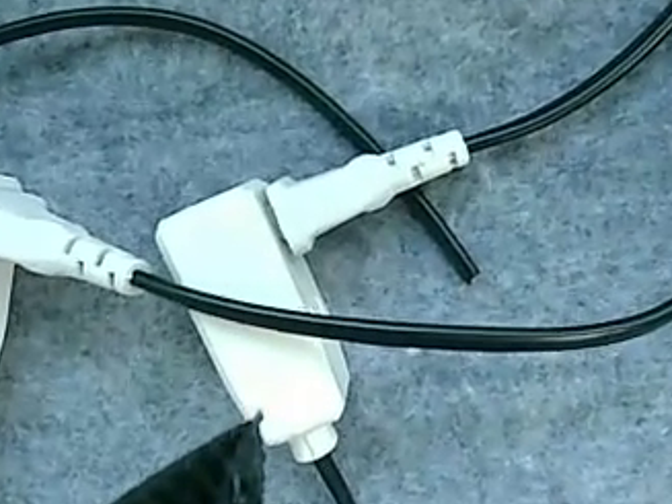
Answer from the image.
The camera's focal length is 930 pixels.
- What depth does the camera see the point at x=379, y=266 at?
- 7.7 in
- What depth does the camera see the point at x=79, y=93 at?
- 7.8 in
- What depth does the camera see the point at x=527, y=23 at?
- 7.1 in
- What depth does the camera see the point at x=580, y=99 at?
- 7.0 in
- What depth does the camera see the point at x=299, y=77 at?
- 7.4 in
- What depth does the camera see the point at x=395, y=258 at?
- 7.6 in
